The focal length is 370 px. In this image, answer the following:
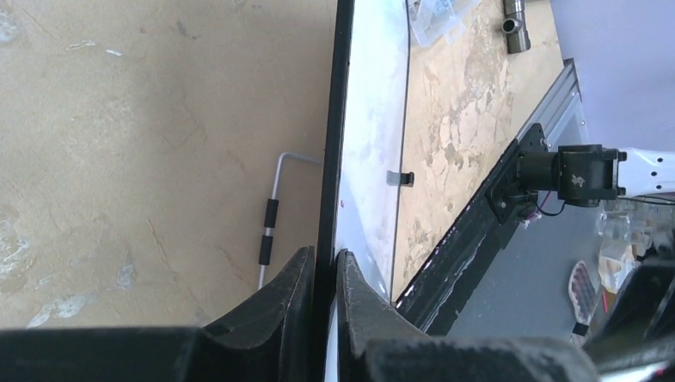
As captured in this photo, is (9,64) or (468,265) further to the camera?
(468,265)

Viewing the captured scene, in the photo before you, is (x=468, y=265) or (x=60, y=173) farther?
(x=468, y=265)

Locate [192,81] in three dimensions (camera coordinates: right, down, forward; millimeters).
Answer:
(-114, -86, 294)

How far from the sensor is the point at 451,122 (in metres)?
0.505

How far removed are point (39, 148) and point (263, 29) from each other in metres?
0.193

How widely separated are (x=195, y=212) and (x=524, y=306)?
2.025 feet

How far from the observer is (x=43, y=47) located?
238mm

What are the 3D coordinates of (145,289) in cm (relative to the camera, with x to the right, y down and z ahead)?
(-14.6, 7.5, 28.2)

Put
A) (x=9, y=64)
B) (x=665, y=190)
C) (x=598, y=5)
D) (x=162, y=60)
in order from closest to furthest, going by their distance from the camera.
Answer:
(x=9, y=64)
(x=162, y=60)
(x=665, y=190)
(x=598, y=5)

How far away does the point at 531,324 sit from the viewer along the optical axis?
2.249 feet

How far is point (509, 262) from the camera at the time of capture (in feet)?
2.025

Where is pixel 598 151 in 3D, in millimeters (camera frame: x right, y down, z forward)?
(355, -53, 491)

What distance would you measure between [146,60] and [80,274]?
0.158 metres

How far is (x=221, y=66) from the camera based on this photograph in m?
0.307

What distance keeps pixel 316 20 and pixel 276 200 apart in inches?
7.11

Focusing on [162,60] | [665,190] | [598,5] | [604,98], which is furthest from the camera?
[604,98]

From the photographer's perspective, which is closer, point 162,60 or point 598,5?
point 162,60

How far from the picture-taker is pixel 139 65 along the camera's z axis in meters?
0.271

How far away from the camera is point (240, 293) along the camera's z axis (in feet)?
1.082

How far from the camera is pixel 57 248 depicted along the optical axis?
0.247 meters

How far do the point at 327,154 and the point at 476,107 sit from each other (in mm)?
473

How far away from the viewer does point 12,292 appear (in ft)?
0.769

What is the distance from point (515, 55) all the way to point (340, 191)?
0.598 meters
